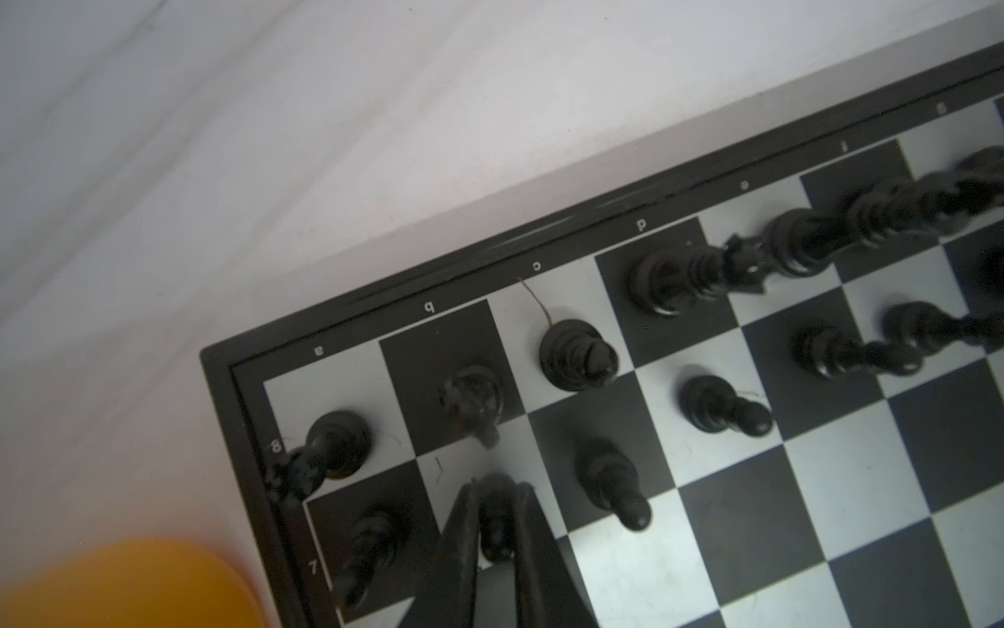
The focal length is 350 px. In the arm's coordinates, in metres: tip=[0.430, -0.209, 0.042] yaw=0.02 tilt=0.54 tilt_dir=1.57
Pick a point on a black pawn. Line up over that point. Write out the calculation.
Black pawn: at (712, 406)
Spot straight below the gripper: (494, 509)
Offset right in the picture ≈ 0.061 m
Offset up in the picture ≈ 0.024 m
Picture right, in the arm's axes = (cos(yaw), sin(yaw)) = (cos(0.02), sin(0.02)) = (1.000, 0.020)
Picture up, in the arm's axes = (-sin(yaw), cos(yaw)) = (-0.020, 1.000)
Move = offset right × picture right + offset up × picture up = 0.061 × (1.000, 0.020) + 0.024 × (-0.020, 1.000) = (0.061, 0.025) m
Goal = tip + move = (0.430, -0.209) + (0.061, 0.025) = (0.491, -0.184) m
Distance to move = √(0.061² + 0.025²) = 0.066 m
Already lined up (within 0.02 m)? 0.066 ≥ 0.02, so no
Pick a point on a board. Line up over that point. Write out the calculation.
Board: at (834, 522)
Spot straight below the gripper: (494, 509)
Offset right in the picture ≈ 0.105 m
Offset up in the picture ≈ -0.010 m
Picture right, in the arm's axes = (cos(yaw), sin(yaw)) = (cos(0.02), sin(0.02)) = (1.000, 0.020)
Picture up, in the arm's axes = (-sin(yaw), cos(yaw)) = (-0.020, 1.000)
Move = offset right × picture right + offset up × picture up = 0.105 × (1.000, 0.020) + (-0.010) × (-0.020, 1.000) = (0.105, -0.008) m
Goal = tip + move = (0.430, -0.209) + (0.105, -0.008) = (0.535, -0.217) m
Distance to move = √(0.105² + (-0.008)²) = 0.105 m
Already lined up (within 0.02 m)? 0.105 ≥ 0.02, so no
